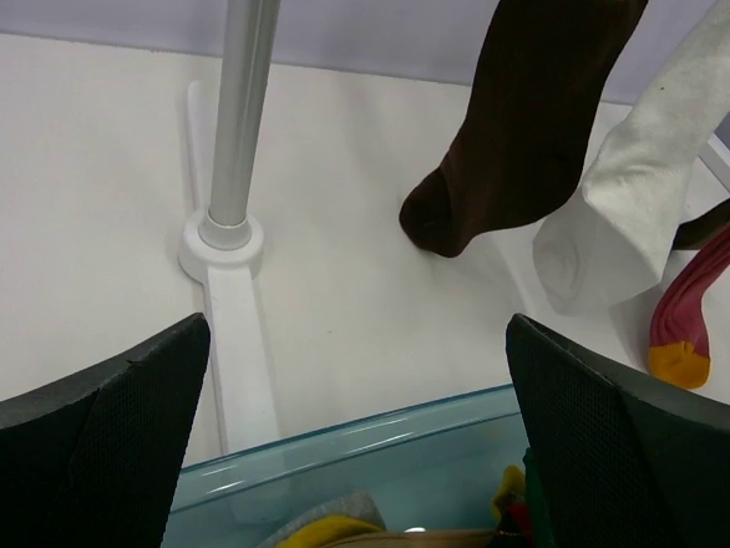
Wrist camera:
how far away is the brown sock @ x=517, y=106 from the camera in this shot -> Depth: 282 millimeters.
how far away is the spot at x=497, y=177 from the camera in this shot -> Depth: 311 millimeters.
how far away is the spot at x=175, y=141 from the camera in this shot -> Depth: 422 millimeters.
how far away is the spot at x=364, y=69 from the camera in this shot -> Depth: 588 millimeters.
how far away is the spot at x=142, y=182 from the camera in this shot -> Depth: 386 millimeters.
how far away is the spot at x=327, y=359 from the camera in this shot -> Depth: 331 millimeters.
